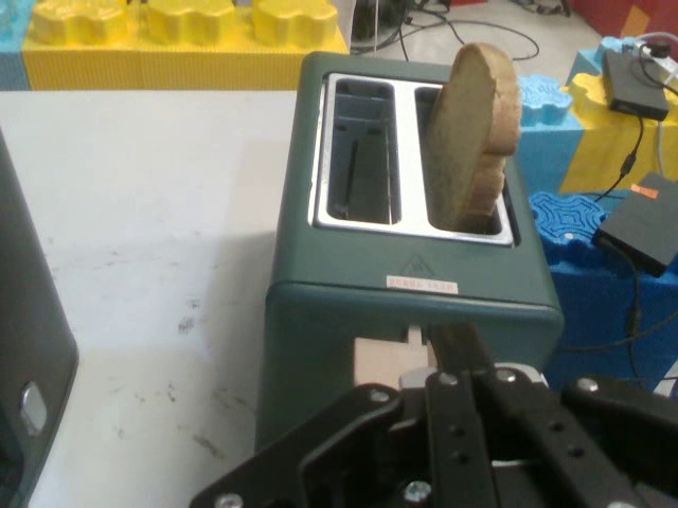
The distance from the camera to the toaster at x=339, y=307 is 26.1 centimetres.
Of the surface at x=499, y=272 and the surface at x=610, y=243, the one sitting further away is the surface at x=610, y=243.
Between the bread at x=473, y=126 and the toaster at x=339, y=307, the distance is 11.7 centimetres.
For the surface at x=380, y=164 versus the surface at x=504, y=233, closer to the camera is the surface at x=504, y=233.
